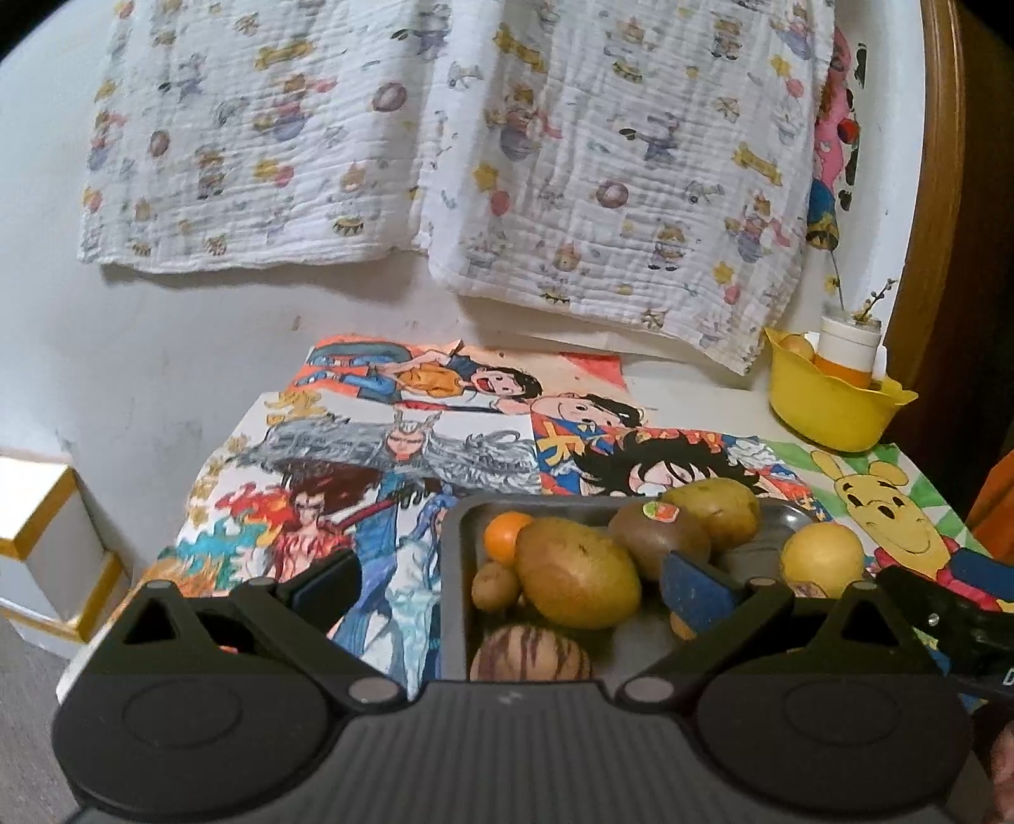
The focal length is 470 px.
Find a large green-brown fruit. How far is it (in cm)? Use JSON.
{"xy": [575, 573], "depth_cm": 21.9}
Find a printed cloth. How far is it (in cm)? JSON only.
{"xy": [610, 161], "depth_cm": 44.1}
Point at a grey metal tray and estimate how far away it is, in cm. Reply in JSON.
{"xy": [621, 650], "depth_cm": 23.0}
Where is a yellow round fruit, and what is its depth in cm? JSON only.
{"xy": [825, 556], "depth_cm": 24.5}
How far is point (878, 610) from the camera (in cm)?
6.6
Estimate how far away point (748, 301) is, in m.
0.52
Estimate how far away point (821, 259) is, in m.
0.52
